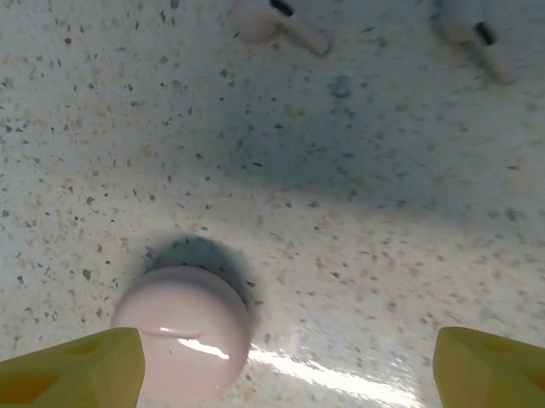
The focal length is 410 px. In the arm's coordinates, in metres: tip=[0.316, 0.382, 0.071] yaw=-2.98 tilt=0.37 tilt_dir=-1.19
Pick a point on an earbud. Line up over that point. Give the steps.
Earbud: pixel (261, 13)
Spot straight below the gripper: (299, 277)
Error right in the picture ≈ -0.011 m
Error up in the picture ≈ 0.089 m
Picture right, in the arm's axes = (cos(yaw), sin(yaw)) = (cos(-2.98), sin(-2.98)) = (-0.987, -0.161)
Picture up, in the arm's axes = (-sin(yaw), cos(yaw)) = (0.161, -0.987)
Move = error right × picture right + error up × picture up = -0.011 × (-0.987, -0.161) + 0.089 × (0.161, -0.987) = (0.025, -0.086) m
New position = tip + move = (0.316, 0.382) + (0.025, -0.086) = (0.341, 0.296) m
Length of the move = √(0.025² + (-0.086)²) = 0.090 m
Lined up to begin with (within 0.02 m)? 0.090 ≥ 0.02, so no
